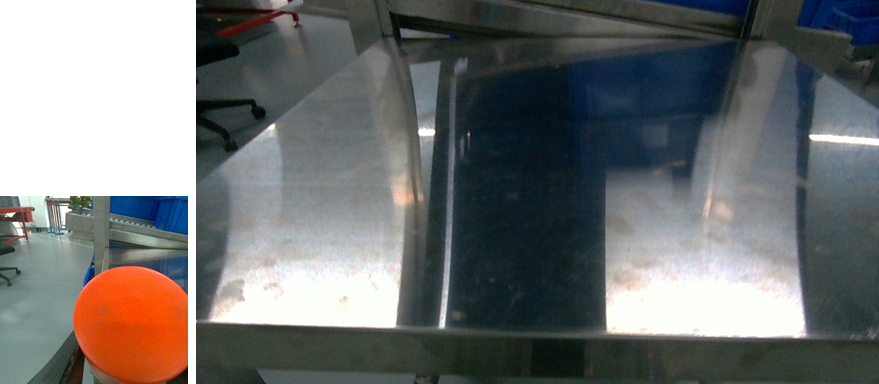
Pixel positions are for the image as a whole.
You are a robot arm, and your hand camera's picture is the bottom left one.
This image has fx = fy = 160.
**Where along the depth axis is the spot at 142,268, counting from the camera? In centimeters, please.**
6.2cm

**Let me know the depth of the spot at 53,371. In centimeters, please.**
6.4cm

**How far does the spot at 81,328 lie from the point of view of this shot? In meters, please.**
0.063m

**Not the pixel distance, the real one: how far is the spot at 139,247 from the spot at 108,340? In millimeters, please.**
713mm

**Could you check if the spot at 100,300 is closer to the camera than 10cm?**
yes

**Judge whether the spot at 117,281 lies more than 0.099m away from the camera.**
no

